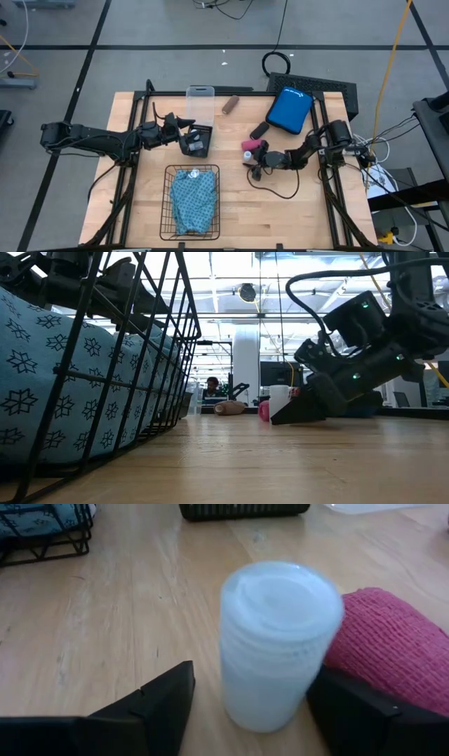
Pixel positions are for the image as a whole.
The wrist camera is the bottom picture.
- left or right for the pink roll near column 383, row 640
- right
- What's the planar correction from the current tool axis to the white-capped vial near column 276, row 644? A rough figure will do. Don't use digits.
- zero centimetres right and three centimetres up
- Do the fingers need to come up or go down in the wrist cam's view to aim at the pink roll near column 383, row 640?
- up
